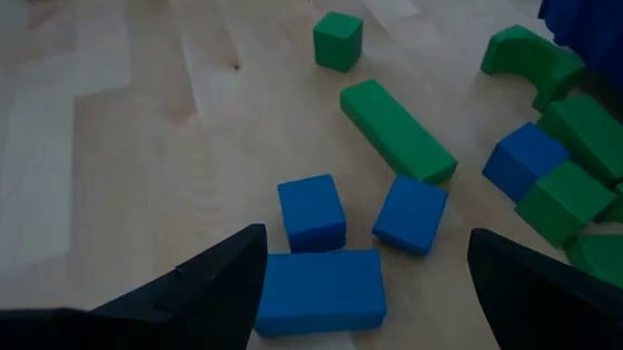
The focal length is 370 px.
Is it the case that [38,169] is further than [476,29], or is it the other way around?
[476,29]

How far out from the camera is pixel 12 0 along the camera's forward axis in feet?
1.239

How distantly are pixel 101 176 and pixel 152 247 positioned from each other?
0.224 feet

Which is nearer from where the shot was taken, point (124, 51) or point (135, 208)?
point (135, 208)

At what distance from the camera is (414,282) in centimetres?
18.6

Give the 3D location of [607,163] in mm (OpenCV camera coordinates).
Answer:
(162, -6, 188)

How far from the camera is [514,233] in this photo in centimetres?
19.8

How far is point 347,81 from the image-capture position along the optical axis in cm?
28.2

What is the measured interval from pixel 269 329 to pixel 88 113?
216 mm

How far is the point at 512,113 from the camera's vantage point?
0.253 meters

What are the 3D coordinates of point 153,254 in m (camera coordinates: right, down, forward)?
(-0.087, 0.044, 0.206)

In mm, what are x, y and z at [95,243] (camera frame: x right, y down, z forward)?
(-122, 39, 211)

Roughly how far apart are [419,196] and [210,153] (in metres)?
0.139

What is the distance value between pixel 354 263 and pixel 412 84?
167mm

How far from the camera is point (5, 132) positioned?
0.269 metres

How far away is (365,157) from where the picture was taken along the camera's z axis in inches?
9.32

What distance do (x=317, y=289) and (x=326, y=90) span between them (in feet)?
0.542

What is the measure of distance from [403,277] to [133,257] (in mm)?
148

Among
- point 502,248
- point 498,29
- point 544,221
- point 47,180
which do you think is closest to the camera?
point 502,248

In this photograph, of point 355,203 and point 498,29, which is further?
point 498,29

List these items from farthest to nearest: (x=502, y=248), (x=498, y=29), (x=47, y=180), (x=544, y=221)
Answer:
(x=498, y=29)
(x=47, y=180)
(x=544, y=221)
(x=502, y=248)

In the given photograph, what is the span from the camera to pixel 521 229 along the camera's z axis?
0.199m

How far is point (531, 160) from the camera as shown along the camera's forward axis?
19.4 cm
